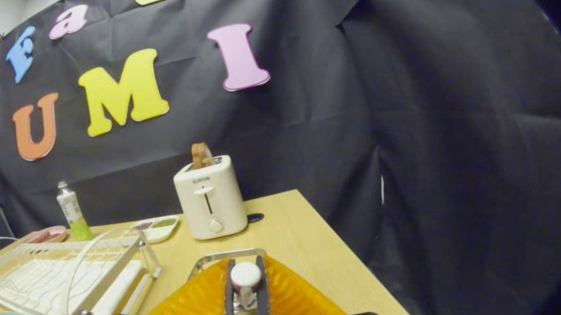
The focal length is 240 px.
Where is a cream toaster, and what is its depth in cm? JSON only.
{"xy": [211, 197], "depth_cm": 44.7}
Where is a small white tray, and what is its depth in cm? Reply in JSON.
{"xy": [157, 227], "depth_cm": 56.2}
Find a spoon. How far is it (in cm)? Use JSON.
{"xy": [245, 277], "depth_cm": 10.7}
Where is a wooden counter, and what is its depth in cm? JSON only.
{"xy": [315, 249], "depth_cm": 33.2}
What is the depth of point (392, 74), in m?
0.55
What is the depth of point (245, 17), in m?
0.72
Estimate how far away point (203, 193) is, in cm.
44.3
